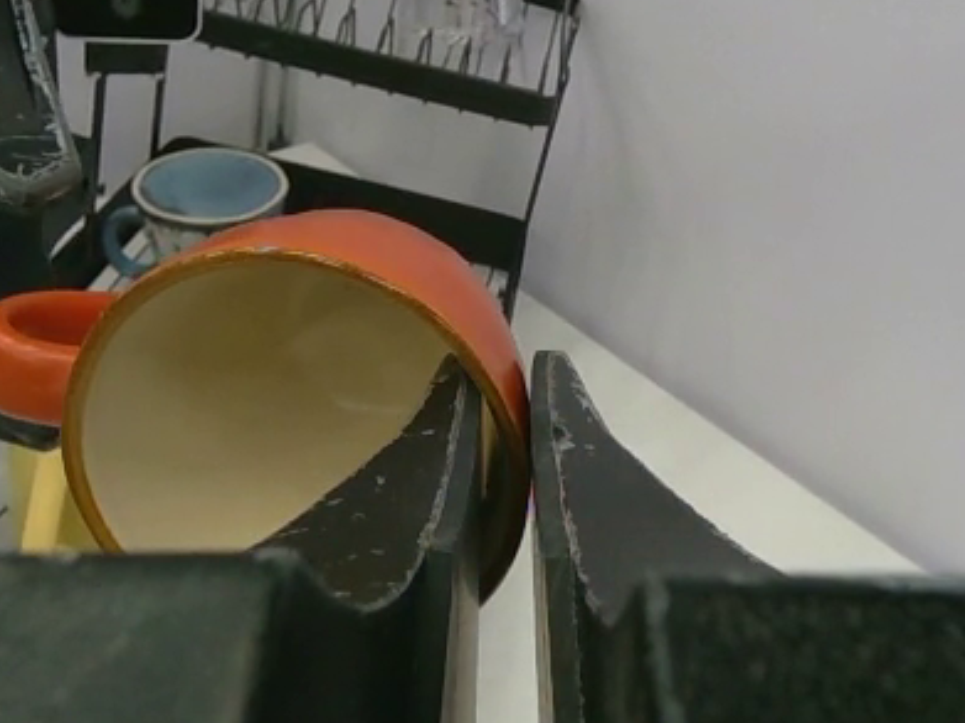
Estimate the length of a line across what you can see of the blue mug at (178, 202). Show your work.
Real size ≈ 12.0 cm
Edge pixels: (102, 236), (272, 162)
Size in the image = √((272 − 102)² + (236 − 162)²) = 185 px
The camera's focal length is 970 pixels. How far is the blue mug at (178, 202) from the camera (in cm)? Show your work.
Depth = focal length × real size / size in the image = 970 × 12.0 / 185 = 62.9 cm
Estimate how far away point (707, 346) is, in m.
0.692
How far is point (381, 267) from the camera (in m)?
0.127
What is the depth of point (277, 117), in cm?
93.4
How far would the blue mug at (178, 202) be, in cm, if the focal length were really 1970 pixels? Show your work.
Depth = focal length × real size / size in the image = 1970 × 12.0 / 185 = 127.8 cm
